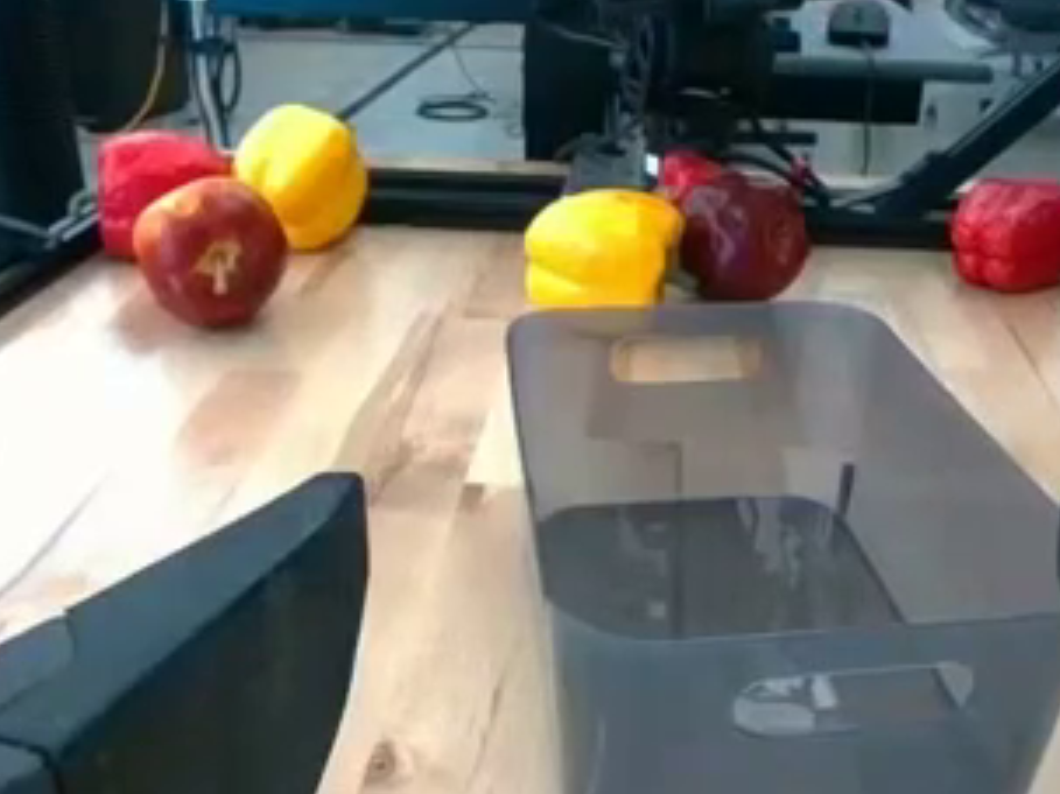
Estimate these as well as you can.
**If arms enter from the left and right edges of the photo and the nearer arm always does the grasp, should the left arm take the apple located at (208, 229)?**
yes

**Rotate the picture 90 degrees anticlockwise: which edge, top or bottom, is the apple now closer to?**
bottom

